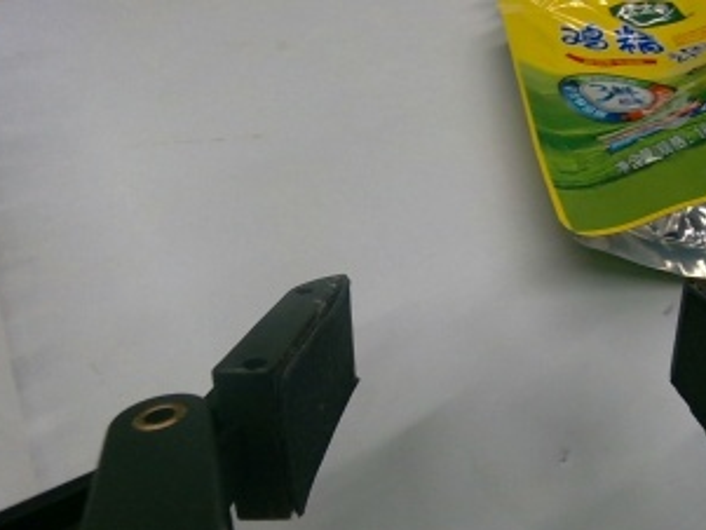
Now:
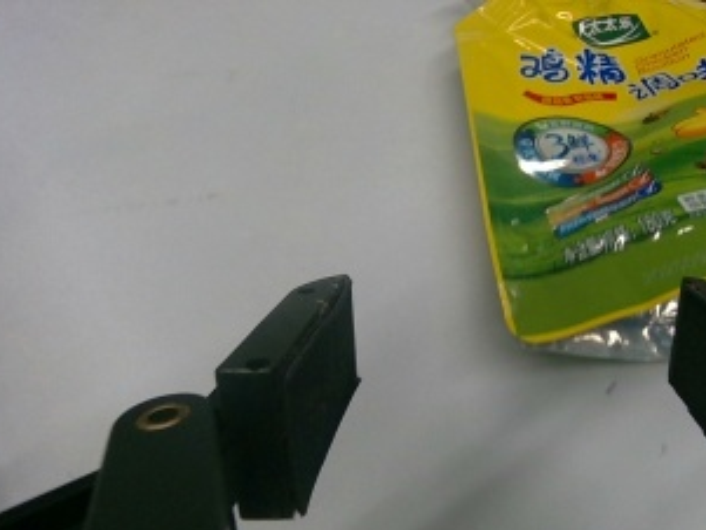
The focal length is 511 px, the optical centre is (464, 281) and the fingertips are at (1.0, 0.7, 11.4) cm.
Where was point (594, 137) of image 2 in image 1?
[638, 88]
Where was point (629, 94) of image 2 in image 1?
[670, 60]
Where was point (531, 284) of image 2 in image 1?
[583, 193]
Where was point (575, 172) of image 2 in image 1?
[622, 111]
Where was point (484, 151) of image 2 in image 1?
[531, 94]
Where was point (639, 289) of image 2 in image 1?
[700, 184]
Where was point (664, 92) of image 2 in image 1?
out of view
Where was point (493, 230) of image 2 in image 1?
[543, 152]
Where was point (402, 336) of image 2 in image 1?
[445, 257]
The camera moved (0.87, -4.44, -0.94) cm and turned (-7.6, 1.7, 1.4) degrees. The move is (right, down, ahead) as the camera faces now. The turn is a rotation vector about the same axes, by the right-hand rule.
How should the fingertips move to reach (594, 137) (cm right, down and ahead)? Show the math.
Same point in image 1: (638, 88)
Lens distortion: small
With the camera's turn undone = (638, 88) rotated by (7.6, -1.7, -1.4) degrees = (626, 4)
Parallax in y = 4 - 137 = -133 px
Pixels from centre = 4 - 281 = -277 px
Depth = (focal length * move down - pixels from centre * move ahead) / parallax = (511 * (-4.44) - (-277) * (-0.94)) / (-133) = (-2268.84 - 260.38) / (-133) = -2529.22 / (-133) = 19.0 cm
Right of the camera = (x - centre x) * depth / focal length = (594 - 464) * 19.0 / 511 = 4.8 cm
Down from the camera = (y - centre y) * depth / focal length = (137 - 281) * 19.0 / 511 = -5.4 cm
Offset = (right, down, depth) - fingertips = (4.8, -5.4, 19.0) - (1.0, 0.7, 11.4) = (3.8, -6.1, 7.6) cm
Is that point where the fingertips would close? no
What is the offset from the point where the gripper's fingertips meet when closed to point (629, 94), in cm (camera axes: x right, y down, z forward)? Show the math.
Same point in image 1: (670, 60)
Lens distortion: small
With the camera's turn undone = (670, 60) rotated by (7.6, -1.7, -1.4) degrees = (660, -28)
Parallax in y = -28 - 94 = -122 px
Pixels from centre = -28 - 281 = -309 px
Depth = (focal length * move down - pixels from centre * move ahead) / parallax = (511 * (-4.44) - (-309) * (-0.94)) / (-122) = (-2268.84 - 290.46) / (-122) = -2559.3 / (-122) = 21.0 cm
Right of the camera = (x - centre x) * depth / focal length = (629 - 464) * 21.0 / 511 = 6.8 cm
Down from the camera = (y - centre y) * depth / focal length = (94 - 281) * 21.0 / 511 = -7.7 cm
Offset = (right, down, depth) - fingertips = (6.8, -7.7, 21.0) - (1.0, 0.7, 11.4) = (5.8, -8.4, 9.6) cm
Is that point where the fingertips would close? no
